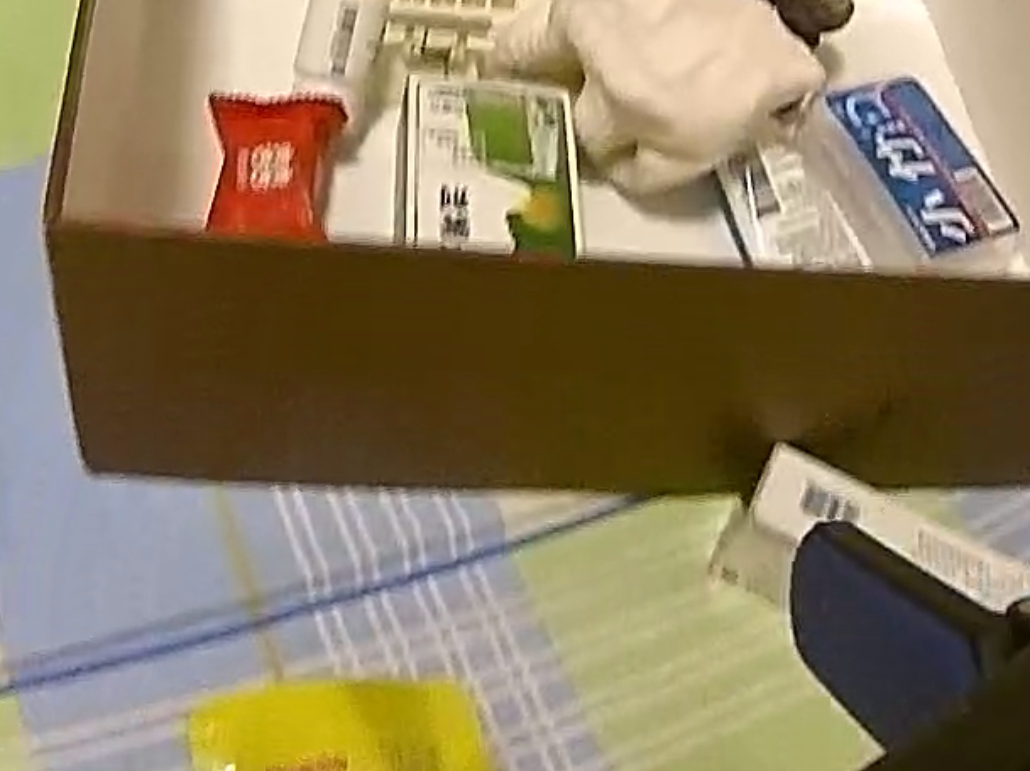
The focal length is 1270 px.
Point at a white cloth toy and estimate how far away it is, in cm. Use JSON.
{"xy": [680, 78], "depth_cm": 40.1}
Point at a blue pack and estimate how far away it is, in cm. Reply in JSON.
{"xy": [925, 171], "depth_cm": 42.2}
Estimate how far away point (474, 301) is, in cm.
27.9
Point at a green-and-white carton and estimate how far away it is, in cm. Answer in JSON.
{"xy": [489, 166], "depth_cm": 39.7}
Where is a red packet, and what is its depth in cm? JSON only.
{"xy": [269, 166], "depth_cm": 39.4}
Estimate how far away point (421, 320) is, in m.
0.286
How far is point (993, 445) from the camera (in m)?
0.357
